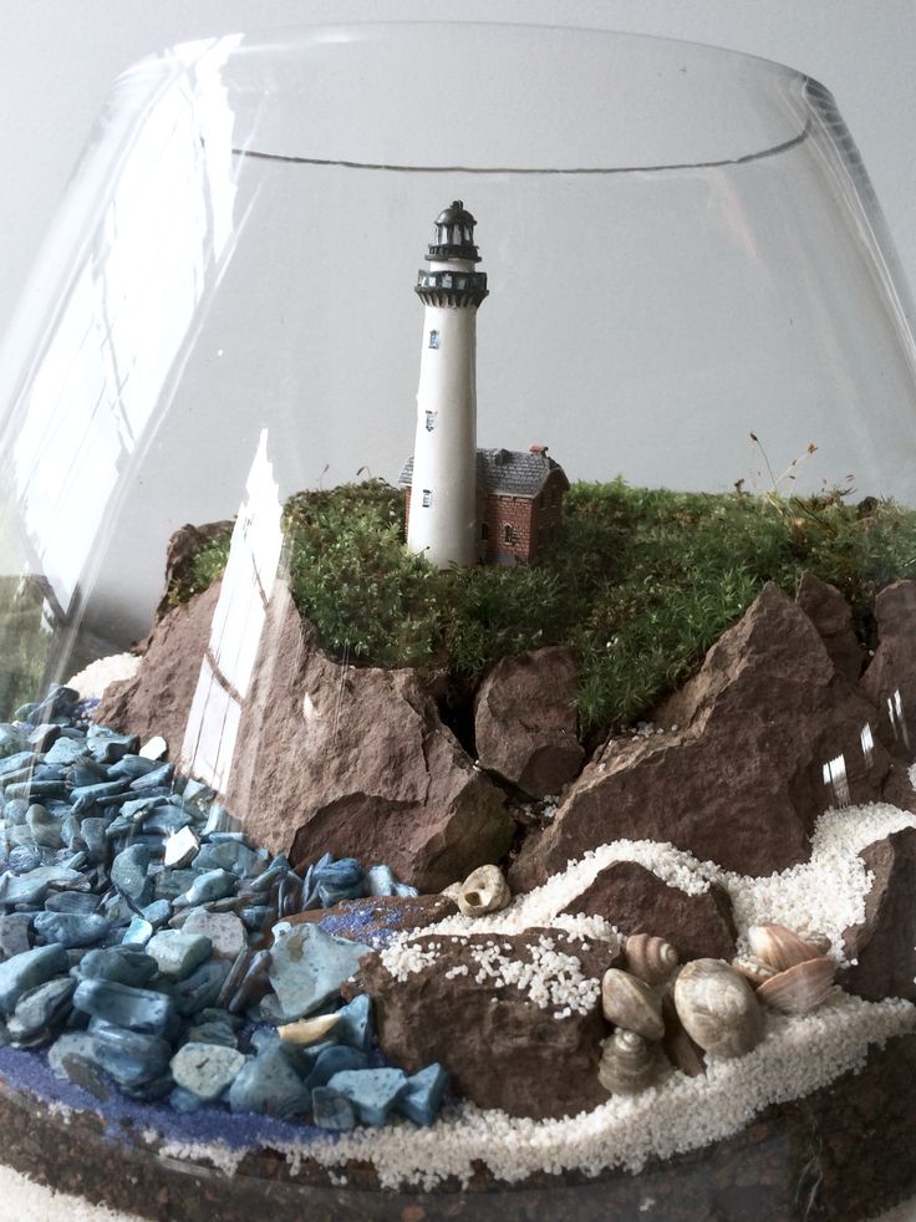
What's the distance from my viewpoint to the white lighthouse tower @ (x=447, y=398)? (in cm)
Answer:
39.2 centimetres.
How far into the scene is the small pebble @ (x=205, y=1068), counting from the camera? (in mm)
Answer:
It's about 348 millimetres away.
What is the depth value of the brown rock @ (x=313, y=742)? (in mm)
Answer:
373 millimetres, roughly.
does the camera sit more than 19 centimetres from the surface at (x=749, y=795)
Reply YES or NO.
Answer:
YES
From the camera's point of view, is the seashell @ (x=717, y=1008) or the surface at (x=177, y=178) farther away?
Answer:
The surface at (x=177, y=178), by depth.
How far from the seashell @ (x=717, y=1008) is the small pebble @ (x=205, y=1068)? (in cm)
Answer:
approx 8.8 centimetres
